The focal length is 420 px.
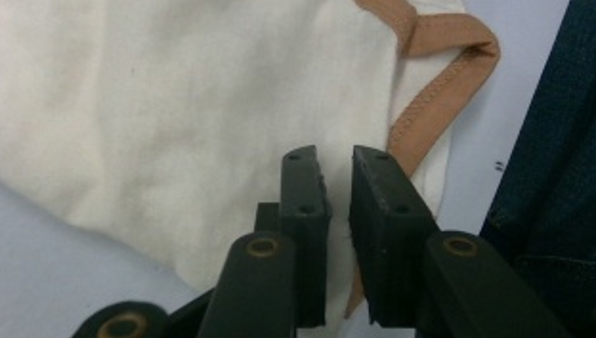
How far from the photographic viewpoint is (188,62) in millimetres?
110

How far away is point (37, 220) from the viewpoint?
0.121m

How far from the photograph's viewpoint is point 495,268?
0.068 m

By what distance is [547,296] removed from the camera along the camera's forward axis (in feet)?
0.680

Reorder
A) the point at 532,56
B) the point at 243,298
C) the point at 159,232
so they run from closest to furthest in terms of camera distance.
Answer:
1. the point at 243,298
2. the point at 159,232
3. the point at 532,56

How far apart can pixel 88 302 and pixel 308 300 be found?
0.070 m

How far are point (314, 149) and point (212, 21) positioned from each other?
0.168ft

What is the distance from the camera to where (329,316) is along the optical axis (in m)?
0.111

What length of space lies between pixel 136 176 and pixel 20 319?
55 millimetres

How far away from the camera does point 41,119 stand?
11.9cm

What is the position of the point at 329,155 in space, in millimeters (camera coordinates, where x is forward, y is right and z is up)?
(93, 7, 3)

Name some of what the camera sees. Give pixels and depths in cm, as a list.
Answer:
- cloth (134, 67): 10.9 cm

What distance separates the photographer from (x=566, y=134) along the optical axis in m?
0.215

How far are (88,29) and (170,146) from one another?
0.163ft

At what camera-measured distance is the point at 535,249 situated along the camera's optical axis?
0.224 meters

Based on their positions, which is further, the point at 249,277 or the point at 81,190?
the point at 81,190

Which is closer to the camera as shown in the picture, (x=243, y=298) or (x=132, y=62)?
(x=243, y=298)

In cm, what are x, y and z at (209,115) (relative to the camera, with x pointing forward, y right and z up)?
(10.8, -2.3, 1.4)
